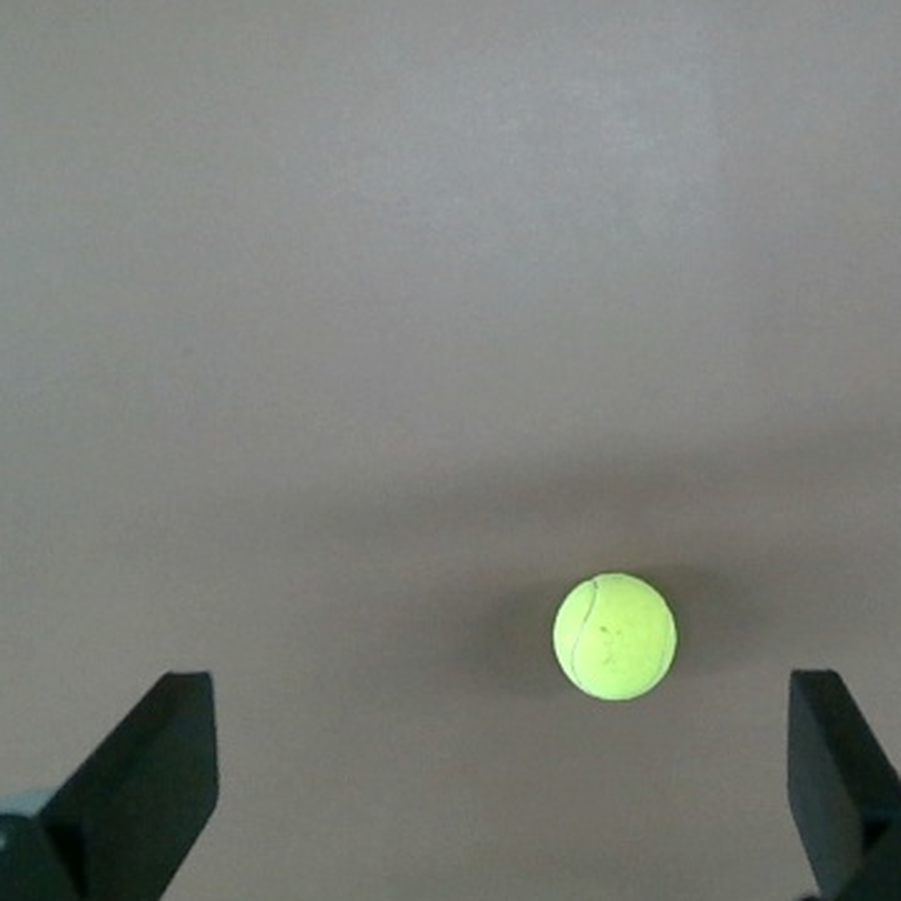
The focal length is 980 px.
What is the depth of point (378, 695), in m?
0.566
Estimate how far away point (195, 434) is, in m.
0.561
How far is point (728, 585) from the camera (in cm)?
55.6
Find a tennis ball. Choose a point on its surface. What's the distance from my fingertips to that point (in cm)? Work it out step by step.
Where the fingertips would meet: at (505, 691), depth ≈ 16.4 cm
Tennis ball: at (612, 627), depth ≈ 50.2 cm
Forward = object depth - fingertip depth = 50.2 - 16.4 = 33.8 cm
Right of the fingertips ≈ 3.4 cm
Down from the fingertips ≈ 9.5 cm
Total distance = √(forward² + right² + down²) = √(33.8² + 3.4² + 9.5²) = 35.3 cm
